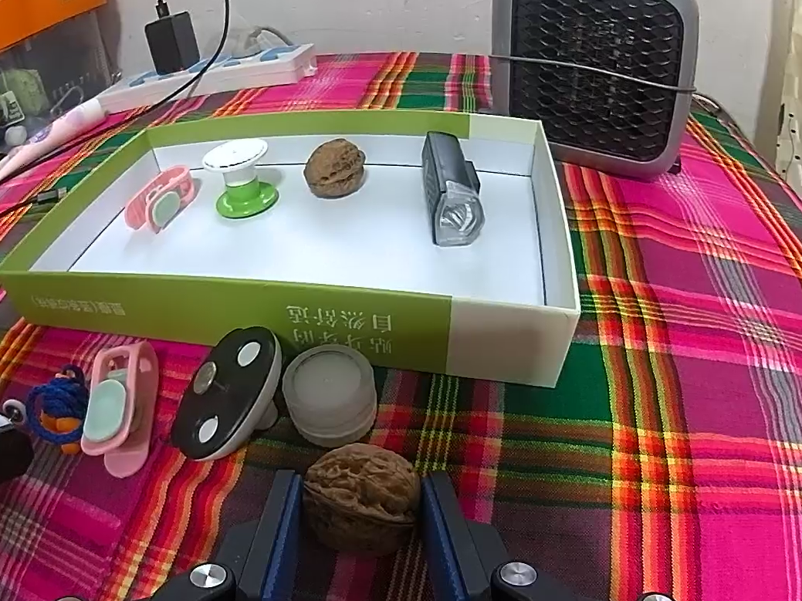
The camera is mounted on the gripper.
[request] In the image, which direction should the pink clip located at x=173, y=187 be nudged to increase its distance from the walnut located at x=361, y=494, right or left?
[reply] left
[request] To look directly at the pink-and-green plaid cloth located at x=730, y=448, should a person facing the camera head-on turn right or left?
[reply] left
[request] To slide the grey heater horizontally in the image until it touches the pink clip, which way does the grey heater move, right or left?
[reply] left
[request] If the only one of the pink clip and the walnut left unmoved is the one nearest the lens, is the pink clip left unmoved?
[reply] no
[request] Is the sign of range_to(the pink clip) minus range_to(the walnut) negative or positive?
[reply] positive
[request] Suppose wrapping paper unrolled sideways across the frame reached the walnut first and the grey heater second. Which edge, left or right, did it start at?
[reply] left
